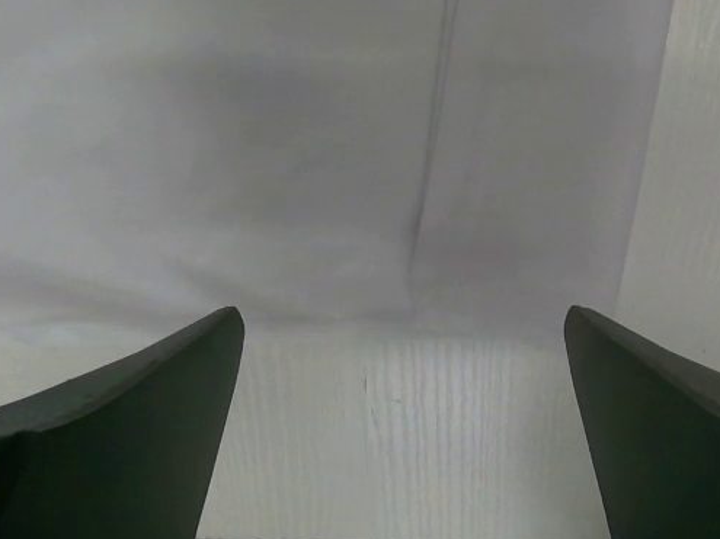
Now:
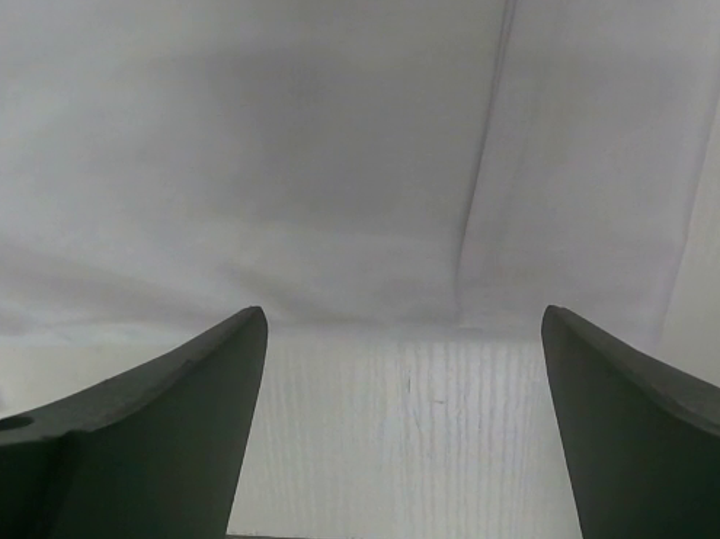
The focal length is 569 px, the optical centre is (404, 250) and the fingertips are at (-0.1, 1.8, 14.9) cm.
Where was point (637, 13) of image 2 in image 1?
[575, 16]
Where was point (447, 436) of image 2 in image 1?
[405, 435]
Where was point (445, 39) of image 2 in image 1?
[391, 47]
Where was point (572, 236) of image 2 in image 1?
[522, 237]
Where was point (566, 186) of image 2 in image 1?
[514, 188]
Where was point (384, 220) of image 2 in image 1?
[336, 222]
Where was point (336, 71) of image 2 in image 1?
[287, 78]
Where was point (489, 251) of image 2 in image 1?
[441, 252]
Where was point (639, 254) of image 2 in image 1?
[587, 255]
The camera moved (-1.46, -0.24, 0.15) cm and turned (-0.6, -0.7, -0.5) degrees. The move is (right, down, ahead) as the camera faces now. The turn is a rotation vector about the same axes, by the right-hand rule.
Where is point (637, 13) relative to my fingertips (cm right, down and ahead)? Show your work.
Same point in image 1: (575, 16)
Lens distortion: small
Without the rotation = (575, 16) rotated by (0.6, 0.7, 0.5) degrees = (585, 10)
Shift in x = 585 - 637 = -52 px
Pixels from centre = 585 - 404 = 181 px
Depth = (focal length × move right - pixels from centre × move ahead) / shift = (569 × (-1.46) - 181 × 0.15) / (-52) = (-830.74 - 27.15) / (-52) = -857.89 / (-52) = 16.5 cm
Right of the camera = (x - centre x) × depth / focal length = (637 - 404) × 16.5 / 569 = 6.8 cm
Down from the camera = (y - centre y) × depth / focal length = (13 - 250) × 16.5 / 569 = -6.9 cm
From the fingertips = (right, down, depth) - fingertips = (6.8, -6.9, 16.5) - (-0.1, 1.8, 14.9) = (6.9, -8.7, 1.6) cm
Between the fingers? no
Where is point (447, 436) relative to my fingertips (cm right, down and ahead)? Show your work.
Same point in image 1: (405, 435)
Lens distortion: small
Without the rotation = (405, 435) rotated by (0.6, 0.7, 0.5) degrees = (410, 428)
Shift in x = 410 - 447 = -37 px
Pixels from centre = 410 - 404 = 6 px
Depth = (focal length × move right - pixels from centre × move ahead) / shift = (569 × (-1.46) - 6 × 0.15) / (-37) = (-830.74 - 0.9) / (-37) = -831.64 / (-37) = 22.5 cm
Right of the camera = (x - centre x) × depth / focal length = (447 - 404) × 22.5 / 569 = 1.7 cm
Down from the camera = (y - centre y) × depth / focal length = (436 - 250) × 22.5 / 569 = 7.4 cm
From the fingertips = (right, down, depth) - fingertips = (1.7, 7.4, 22.5) - (-0.1, 1.8, 14.9) = (1.8, 5.6, 7.6) cm
Between the fingers? no
